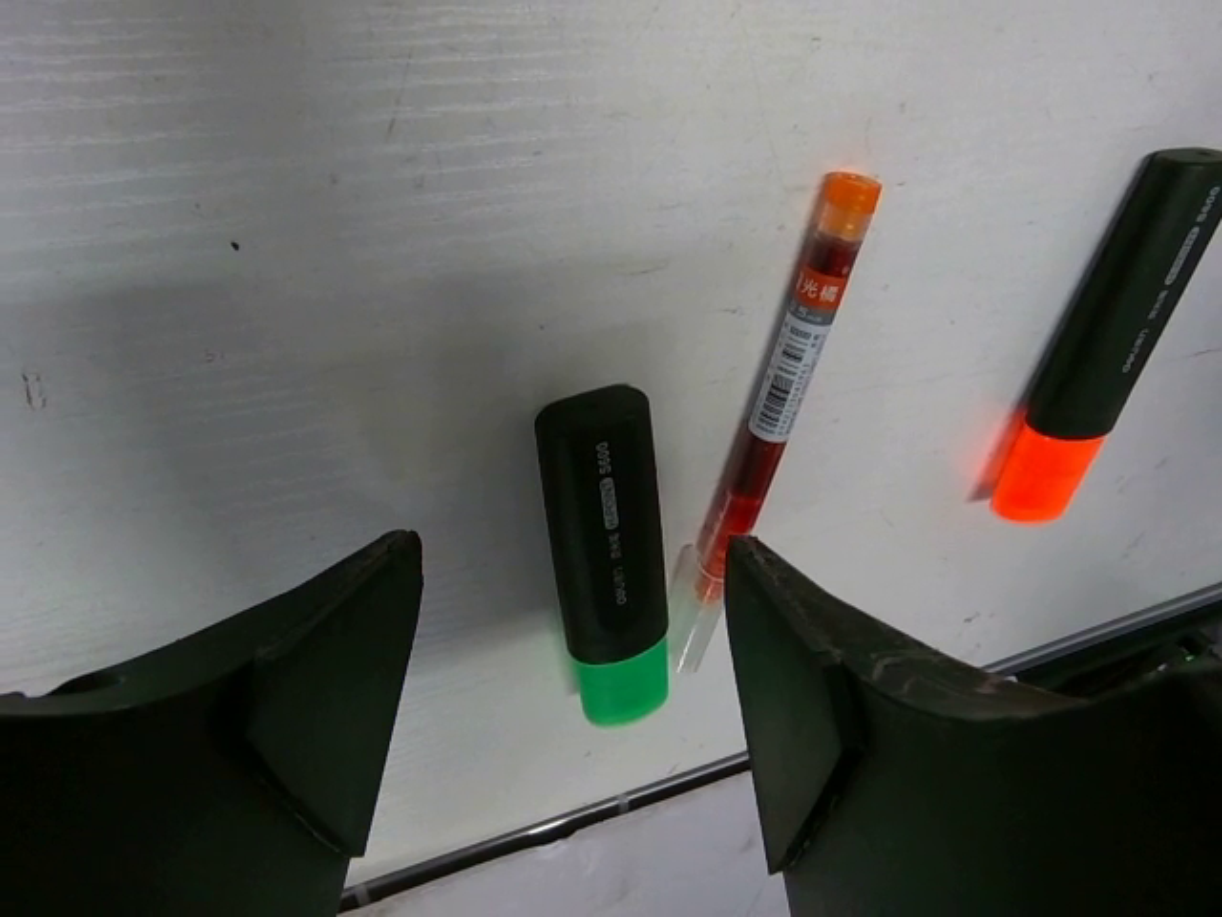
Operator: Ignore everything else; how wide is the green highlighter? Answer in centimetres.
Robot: 2.5 cm.
